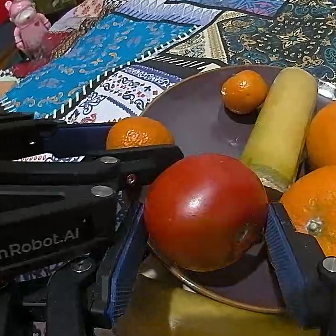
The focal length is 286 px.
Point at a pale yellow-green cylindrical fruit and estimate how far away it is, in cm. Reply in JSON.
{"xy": [282, 125], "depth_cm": 17.0}
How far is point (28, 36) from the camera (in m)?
0.758
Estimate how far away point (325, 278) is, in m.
0.067
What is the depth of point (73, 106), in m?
0.264
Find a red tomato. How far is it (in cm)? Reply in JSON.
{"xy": [206, 218], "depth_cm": 9.3}
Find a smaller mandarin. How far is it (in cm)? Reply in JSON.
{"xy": [243, 92], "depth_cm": 19.9}
